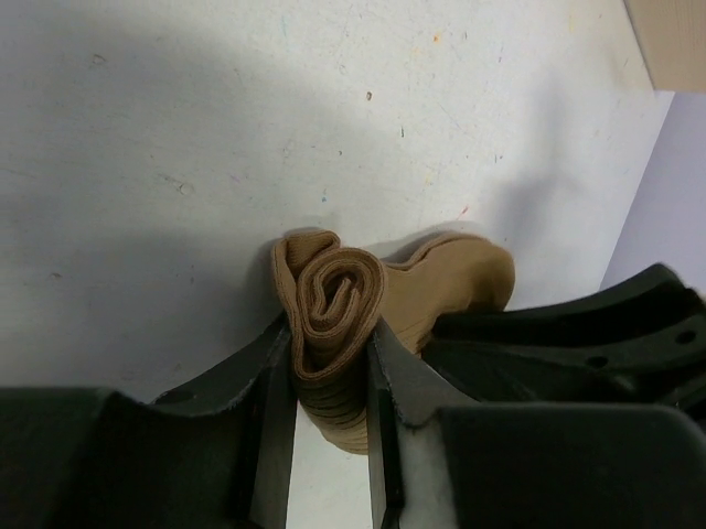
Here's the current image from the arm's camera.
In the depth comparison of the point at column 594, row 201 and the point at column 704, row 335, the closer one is the point at column 704, row 335.
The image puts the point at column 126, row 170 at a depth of 0.10 metres.
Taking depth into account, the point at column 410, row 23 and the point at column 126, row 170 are 0.11 metres apart.
